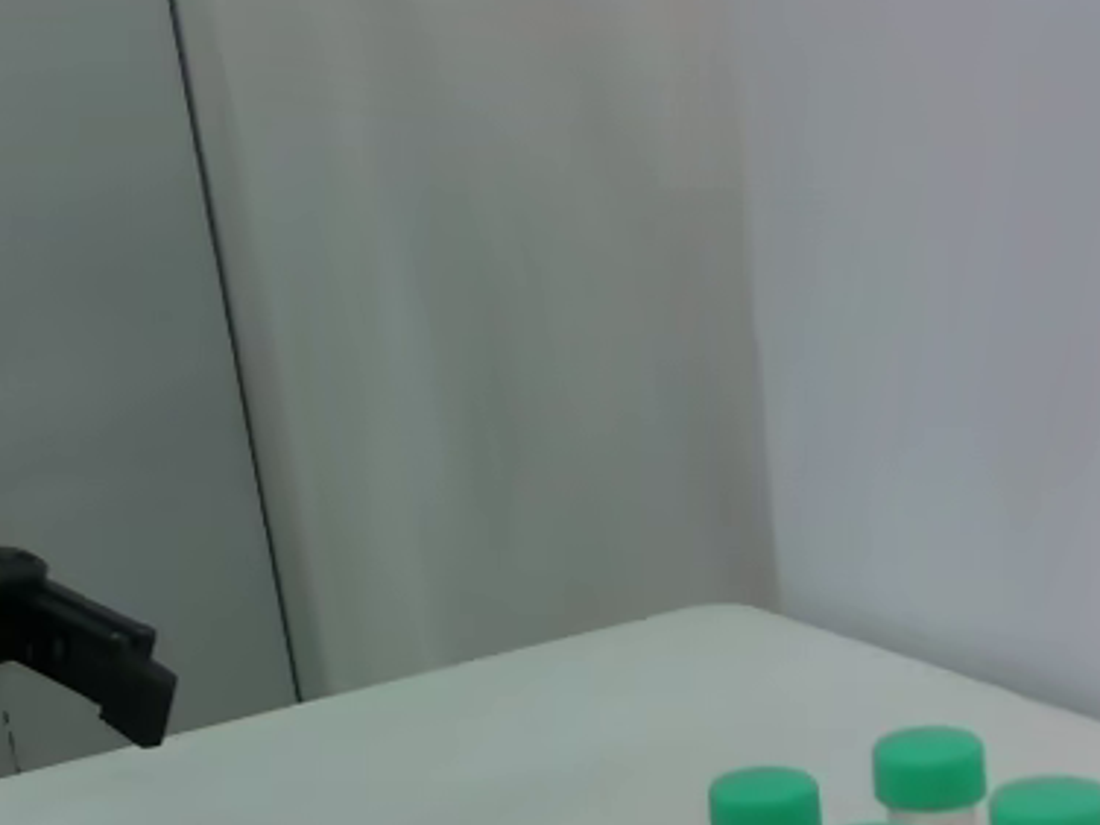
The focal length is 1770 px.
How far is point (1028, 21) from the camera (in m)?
0.673
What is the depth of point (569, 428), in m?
1.155
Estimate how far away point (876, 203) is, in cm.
77.5
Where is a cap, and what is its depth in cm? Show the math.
Location: (762, 811)
Edges: (713, 814), (821, 805)
Span in the image = sqrt((821 - 713)^2 + (814 - 805)^2) = 108 px
True span: about 1.8 cm
Distance from the camera = focal length * true span / span in the image = 1770 * 1.8 / 108 = 29.5 cm
